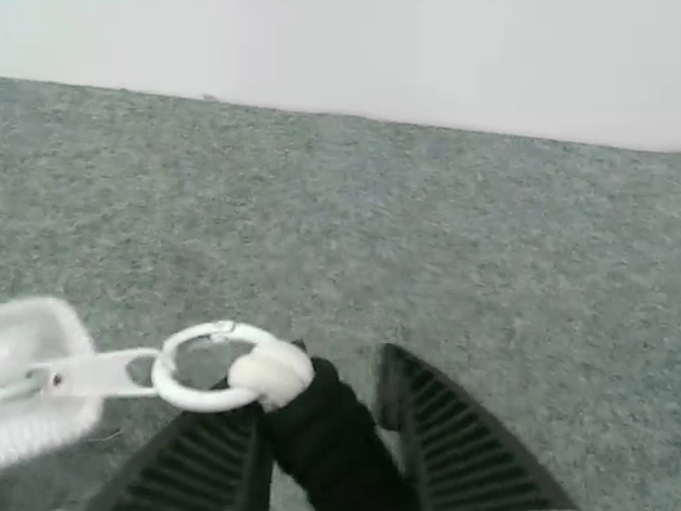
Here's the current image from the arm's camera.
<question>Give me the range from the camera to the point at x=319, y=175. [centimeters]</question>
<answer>49.3</answer>
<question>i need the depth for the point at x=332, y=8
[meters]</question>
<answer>0.496</answer>
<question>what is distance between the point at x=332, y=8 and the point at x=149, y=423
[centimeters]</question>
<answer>37.1</answer>
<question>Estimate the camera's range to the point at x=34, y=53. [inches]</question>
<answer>19.7</answer>
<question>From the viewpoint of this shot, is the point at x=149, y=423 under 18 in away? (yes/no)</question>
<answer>Yes.</answer>
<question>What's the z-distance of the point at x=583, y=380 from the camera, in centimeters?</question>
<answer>39.0</answer>
